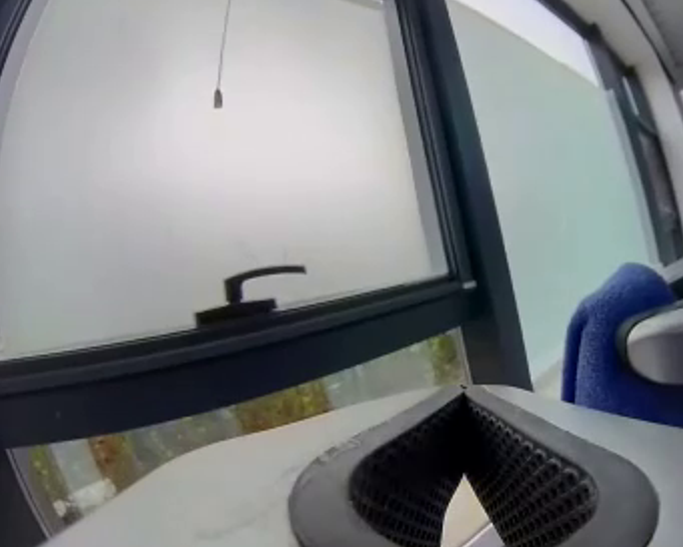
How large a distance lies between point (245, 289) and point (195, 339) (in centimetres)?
10.7

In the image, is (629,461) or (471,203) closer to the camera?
(629,461)

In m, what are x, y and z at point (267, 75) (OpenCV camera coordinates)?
(-0.162, -0.360, 0.526)

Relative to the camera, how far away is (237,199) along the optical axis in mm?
505

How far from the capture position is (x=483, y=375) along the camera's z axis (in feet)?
1.944

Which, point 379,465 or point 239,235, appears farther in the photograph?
point 239,235

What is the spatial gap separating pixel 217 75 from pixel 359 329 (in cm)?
50.9

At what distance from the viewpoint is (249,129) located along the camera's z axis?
51.5 cm

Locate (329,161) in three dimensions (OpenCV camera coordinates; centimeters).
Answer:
(-3.0, -20.7, 55.9)

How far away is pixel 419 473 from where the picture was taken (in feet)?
0.274

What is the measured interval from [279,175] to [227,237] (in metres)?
0.135

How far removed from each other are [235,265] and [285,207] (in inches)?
4.90

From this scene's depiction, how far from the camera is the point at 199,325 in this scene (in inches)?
17.75

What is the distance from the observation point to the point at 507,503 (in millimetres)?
74

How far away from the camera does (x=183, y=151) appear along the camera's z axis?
481 millimetres

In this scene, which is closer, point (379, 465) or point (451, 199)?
point (379, 465)

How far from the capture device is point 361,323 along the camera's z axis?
511mm

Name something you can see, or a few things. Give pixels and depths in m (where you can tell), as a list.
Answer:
- cloth [619,341]
- handle [233,289]: 0.490 m
